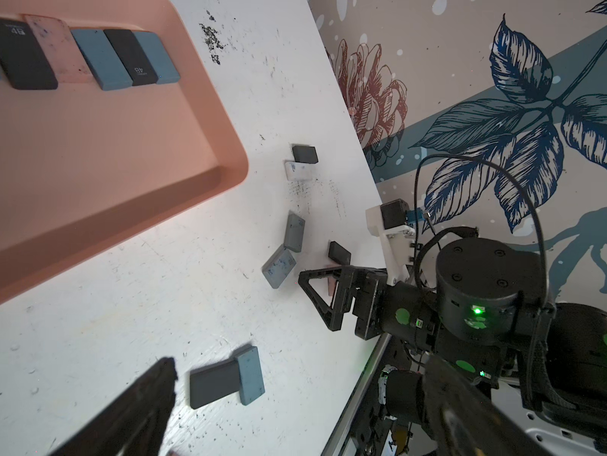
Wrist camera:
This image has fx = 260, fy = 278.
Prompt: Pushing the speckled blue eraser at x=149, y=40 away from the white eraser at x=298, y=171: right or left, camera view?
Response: Left.

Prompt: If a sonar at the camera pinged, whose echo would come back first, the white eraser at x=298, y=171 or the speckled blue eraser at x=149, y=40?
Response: The speckled blue eraser.

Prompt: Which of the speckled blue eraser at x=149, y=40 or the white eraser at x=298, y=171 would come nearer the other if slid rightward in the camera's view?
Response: The speckled blue eraser.

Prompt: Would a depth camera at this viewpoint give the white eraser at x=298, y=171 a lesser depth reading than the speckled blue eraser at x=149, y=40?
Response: No.

